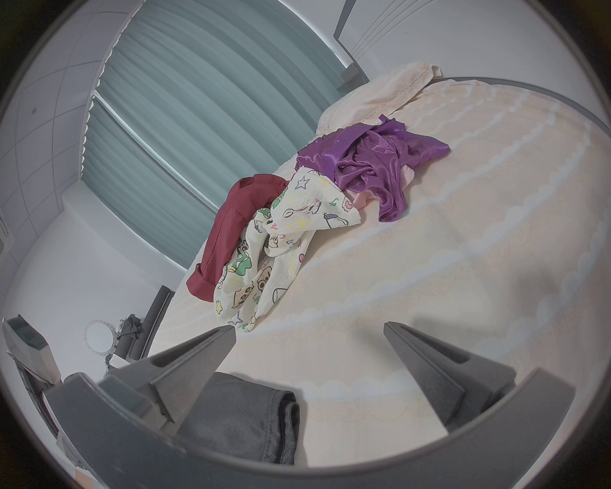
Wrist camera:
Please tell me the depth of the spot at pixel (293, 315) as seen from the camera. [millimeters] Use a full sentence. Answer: The range from the camera to the spot at pixel (293, 315) is 191 mm.
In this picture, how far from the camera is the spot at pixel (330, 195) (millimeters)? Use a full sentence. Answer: The spot at pixel (330, 195) has a depth from the camera of 232 mm.
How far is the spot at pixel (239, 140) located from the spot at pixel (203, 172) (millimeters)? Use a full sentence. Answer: A string stretched from the spot at pixel (239, 140) to the spot at pixel (203, 172) would measure 509 mm.
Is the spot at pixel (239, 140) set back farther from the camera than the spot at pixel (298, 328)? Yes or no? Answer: yes
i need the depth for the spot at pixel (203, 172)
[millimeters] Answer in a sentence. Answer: The distance between the camera and the spot at pixel (203, 172) comes out to 1401 mm.
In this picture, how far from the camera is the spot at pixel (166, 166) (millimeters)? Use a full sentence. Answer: The camera sees the spot at pixel (166, 166) at a depth of 1302 mm.
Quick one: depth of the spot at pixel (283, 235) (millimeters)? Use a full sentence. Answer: From the viewpoint of this photo, the spot at pixel (283, 235) is 217 mm away.
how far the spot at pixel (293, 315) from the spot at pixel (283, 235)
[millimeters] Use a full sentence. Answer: The spot at pixel (293, 315) and the spot at pixel (283, 235) sit about 103 mm from each other.
